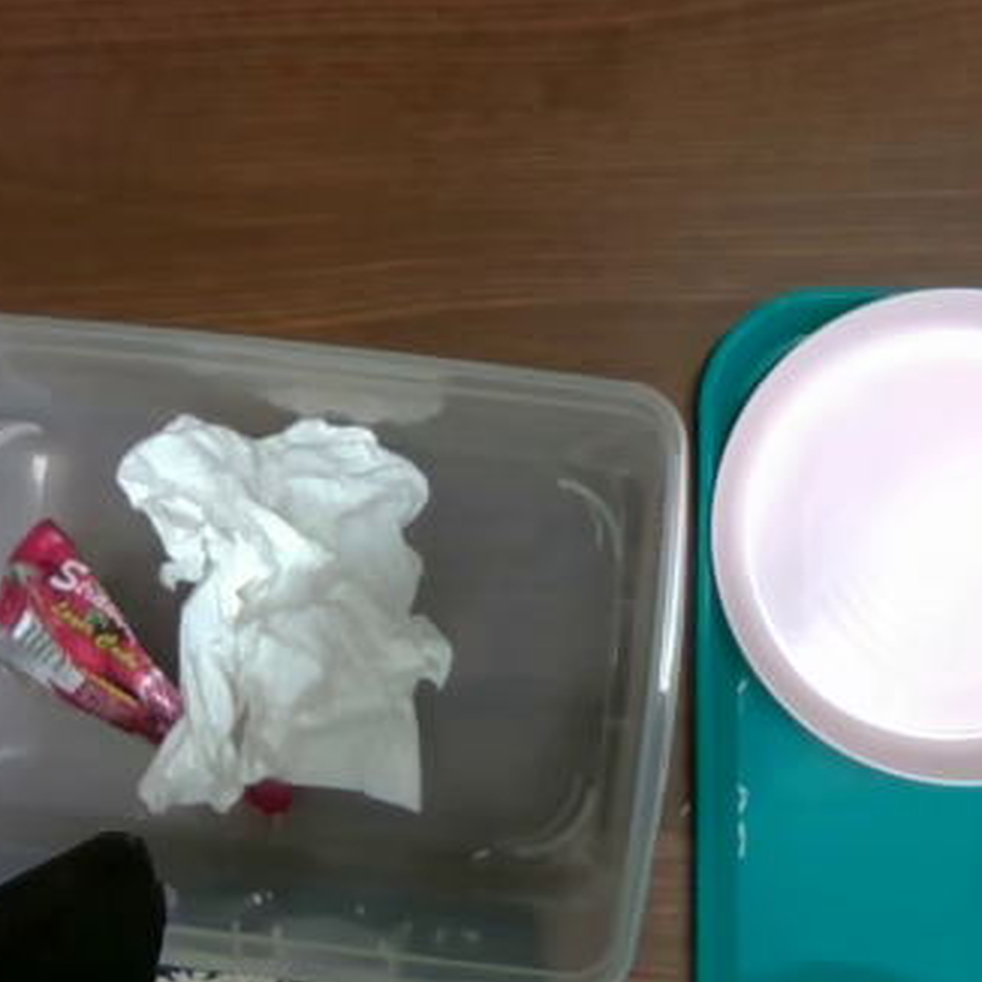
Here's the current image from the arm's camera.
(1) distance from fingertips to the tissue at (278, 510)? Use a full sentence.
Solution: The distance from the fingertips to the tissue at (278, 510) is 28.6 centimetres.
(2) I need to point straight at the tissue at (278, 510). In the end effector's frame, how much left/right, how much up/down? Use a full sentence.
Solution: To center the tissue at (278, 510) on the tool axis, the gripper moves 12.6 centimetres left and 7.1 centimetres down.
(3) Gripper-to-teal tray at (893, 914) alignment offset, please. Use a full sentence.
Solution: Relative to where the gripper currently aims, the teal tray at (893, 914) lies 10.0 centimetres right and 21.9 centimetres down.
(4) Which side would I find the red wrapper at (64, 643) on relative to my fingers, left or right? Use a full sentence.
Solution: For alignment with the red wrapper at (64, 643), the direction of travel is left.
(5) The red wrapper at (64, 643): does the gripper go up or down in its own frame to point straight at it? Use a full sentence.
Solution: To aim directly at the red wrapper at (64, 643), the end effector must shift, in its own frame, down.
